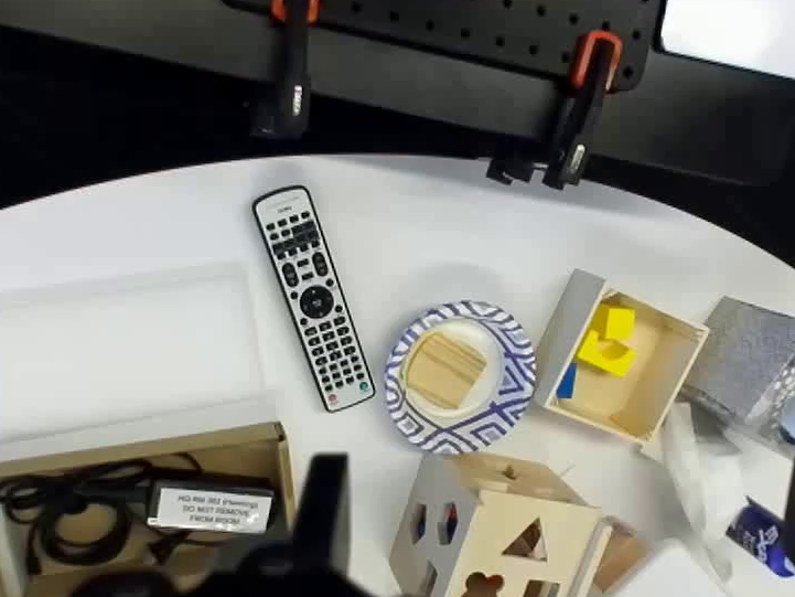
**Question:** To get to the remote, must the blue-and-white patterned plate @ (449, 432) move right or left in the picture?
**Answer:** left

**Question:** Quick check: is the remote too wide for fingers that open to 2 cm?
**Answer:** yes

